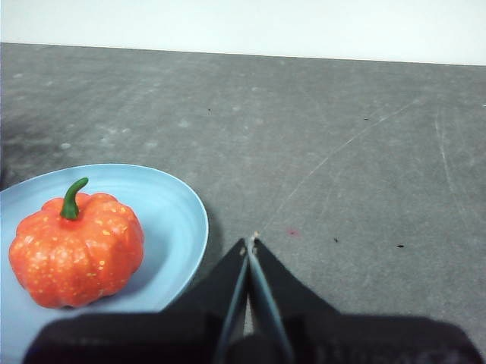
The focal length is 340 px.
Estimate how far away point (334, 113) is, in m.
0.50
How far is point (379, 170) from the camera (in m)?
0.38
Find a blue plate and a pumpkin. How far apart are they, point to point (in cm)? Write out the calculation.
Blue plate: at (179, 209), depth: about 31.0 cm
Pumpkin: at (76, 250), depth: about 21.1 cm
Offset across the image: about 4.6 cm
Depth offset = 31.0 - 21.1 = 9.9 cm
Straight-line distance = sqrt(offset across the image^2 + depth offset^2) = sqrt(4.6^2 + 9.9^2) = 10.9 cm
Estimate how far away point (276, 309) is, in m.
0.08
